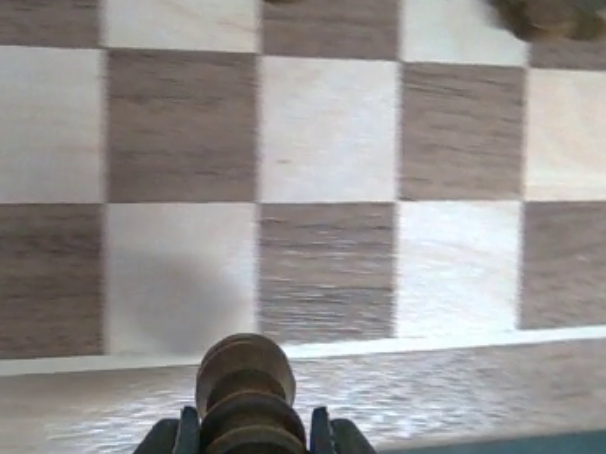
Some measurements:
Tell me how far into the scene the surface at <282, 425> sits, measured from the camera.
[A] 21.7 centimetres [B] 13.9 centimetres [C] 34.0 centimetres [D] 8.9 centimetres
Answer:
[D] 8.9 centimetres
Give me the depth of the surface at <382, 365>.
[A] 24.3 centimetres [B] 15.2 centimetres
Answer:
[B] 15.2 centimetres
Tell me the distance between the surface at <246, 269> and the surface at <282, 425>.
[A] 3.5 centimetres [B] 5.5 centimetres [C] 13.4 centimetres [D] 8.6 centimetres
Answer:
[B] 5.5 centimetres
